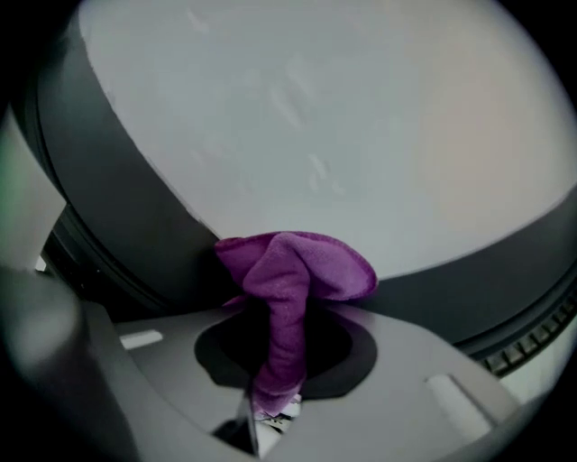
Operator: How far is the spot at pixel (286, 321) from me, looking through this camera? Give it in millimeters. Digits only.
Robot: 77
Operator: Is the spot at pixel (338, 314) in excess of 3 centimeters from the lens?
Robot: Yes
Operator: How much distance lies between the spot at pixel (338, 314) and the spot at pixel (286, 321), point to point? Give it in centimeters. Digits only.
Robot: 3.3
